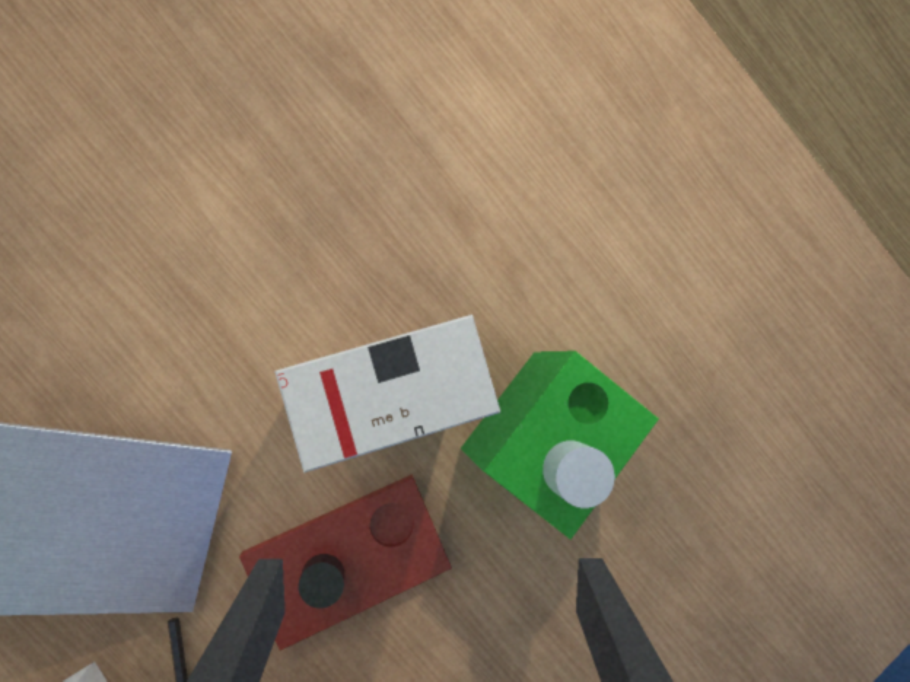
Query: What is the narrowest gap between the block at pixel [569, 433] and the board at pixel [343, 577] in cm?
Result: 3
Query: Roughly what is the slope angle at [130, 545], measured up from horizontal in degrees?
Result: 26
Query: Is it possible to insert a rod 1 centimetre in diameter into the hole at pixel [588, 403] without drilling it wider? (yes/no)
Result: Yes.
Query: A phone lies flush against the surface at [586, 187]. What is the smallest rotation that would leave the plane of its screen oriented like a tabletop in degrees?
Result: 0
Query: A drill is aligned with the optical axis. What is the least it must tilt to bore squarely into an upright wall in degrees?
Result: 82
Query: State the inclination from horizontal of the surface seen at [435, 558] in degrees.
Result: 0
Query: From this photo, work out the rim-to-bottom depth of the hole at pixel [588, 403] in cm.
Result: 1
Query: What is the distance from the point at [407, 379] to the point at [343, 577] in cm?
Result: 15
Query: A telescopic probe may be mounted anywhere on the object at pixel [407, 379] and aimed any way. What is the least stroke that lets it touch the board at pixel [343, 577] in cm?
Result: 4
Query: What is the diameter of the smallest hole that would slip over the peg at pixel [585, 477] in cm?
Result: 3
